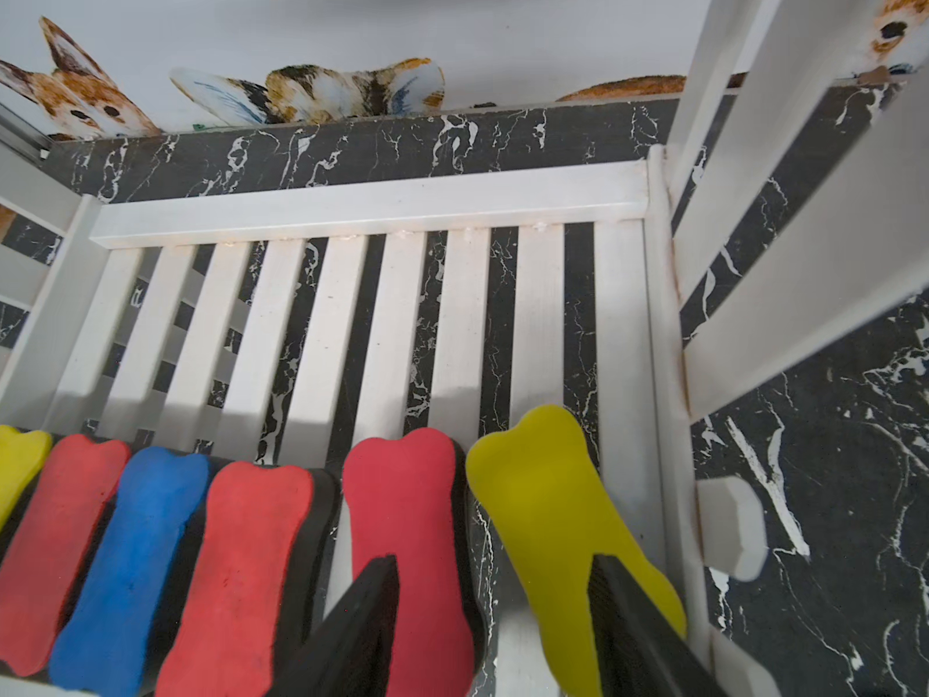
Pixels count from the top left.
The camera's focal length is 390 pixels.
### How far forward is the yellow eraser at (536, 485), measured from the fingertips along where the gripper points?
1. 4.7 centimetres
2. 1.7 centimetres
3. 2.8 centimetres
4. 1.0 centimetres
3.

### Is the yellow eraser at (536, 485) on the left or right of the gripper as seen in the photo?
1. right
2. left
1.

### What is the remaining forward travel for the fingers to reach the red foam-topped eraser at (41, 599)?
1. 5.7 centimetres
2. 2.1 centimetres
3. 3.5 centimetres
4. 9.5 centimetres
2.

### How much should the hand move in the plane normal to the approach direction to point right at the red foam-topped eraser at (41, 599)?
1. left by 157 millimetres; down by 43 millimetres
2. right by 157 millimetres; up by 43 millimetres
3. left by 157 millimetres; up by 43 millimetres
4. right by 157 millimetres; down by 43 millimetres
1.

